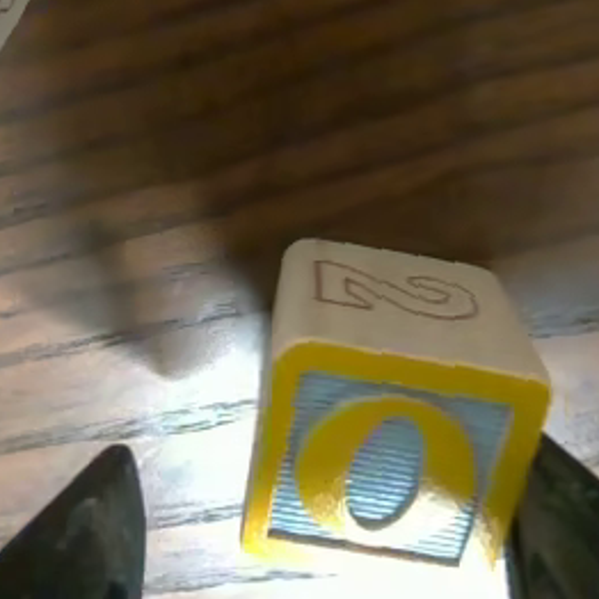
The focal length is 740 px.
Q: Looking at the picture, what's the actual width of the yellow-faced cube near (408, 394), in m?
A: Roughly 0.030 meters
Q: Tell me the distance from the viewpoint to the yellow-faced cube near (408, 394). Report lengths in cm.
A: Roughly 7.9 centimeters
